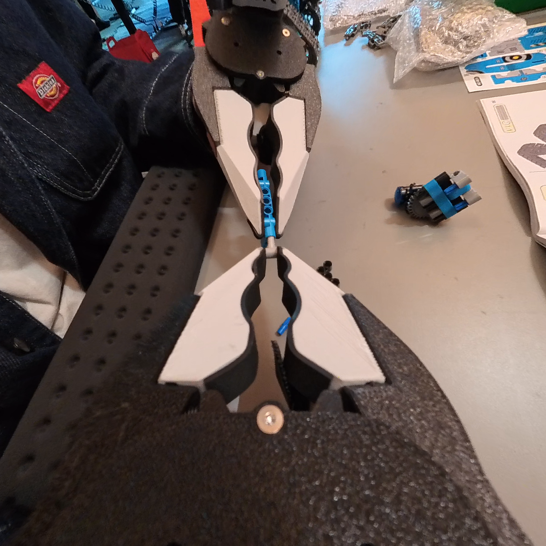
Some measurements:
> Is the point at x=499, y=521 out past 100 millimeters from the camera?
No
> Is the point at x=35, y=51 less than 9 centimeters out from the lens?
No
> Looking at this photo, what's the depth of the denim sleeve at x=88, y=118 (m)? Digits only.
0.230
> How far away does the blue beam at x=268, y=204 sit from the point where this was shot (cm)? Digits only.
15.8
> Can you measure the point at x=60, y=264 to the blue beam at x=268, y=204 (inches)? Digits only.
8.5
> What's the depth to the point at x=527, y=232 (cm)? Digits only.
17.9
